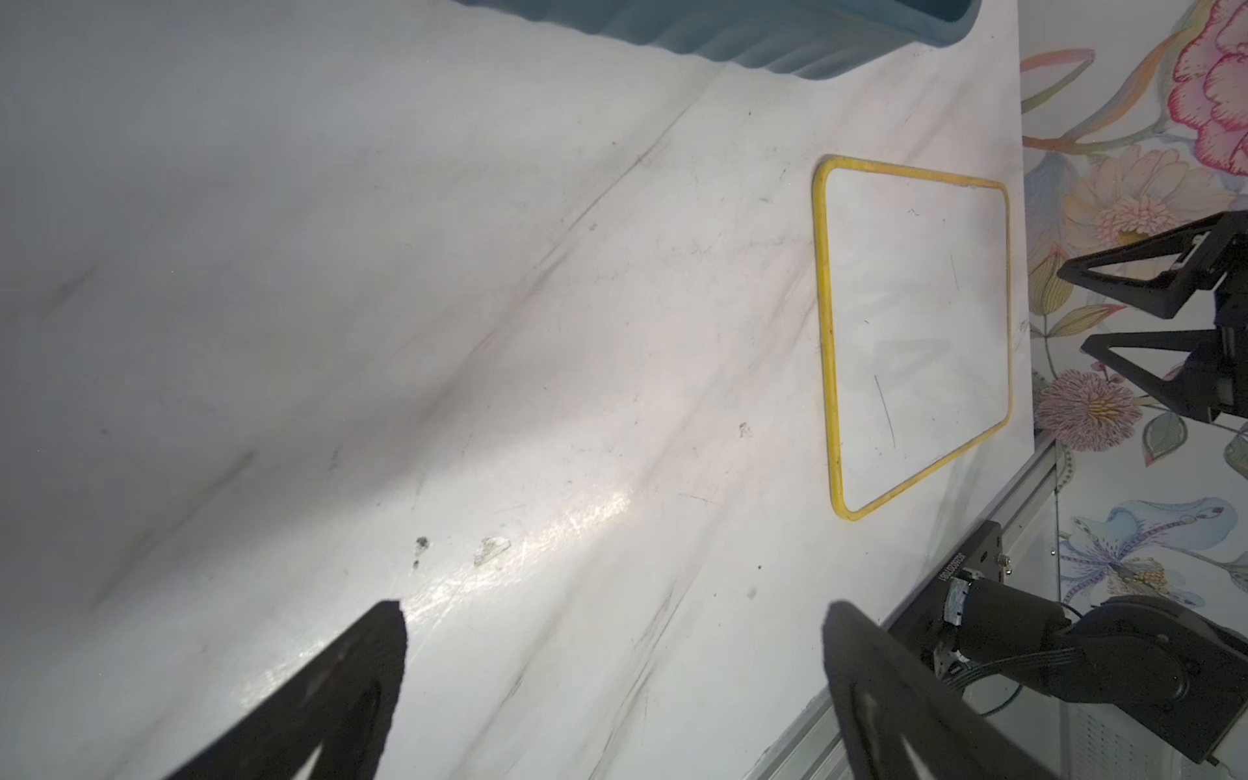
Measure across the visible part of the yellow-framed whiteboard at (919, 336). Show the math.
Real size ≈ 21.7 cm
Opposite edges: (910, 167), (927, 476)
Size in the image = sqrt((927 - 910)^2 + (476 - 167)^2) = 309 px
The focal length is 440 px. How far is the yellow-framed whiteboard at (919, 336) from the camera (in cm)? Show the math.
Depth = focal length * real size / size in the image = 440 * 21.7 / 309 = 30.9 cm
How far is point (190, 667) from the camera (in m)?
0.115
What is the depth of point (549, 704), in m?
0.173
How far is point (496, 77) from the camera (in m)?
0.150
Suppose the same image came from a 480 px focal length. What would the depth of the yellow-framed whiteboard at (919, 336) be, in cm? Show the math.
Depth = focal length * real size / size in the image = 480 * 21.7 / 309 = 33.7 cm
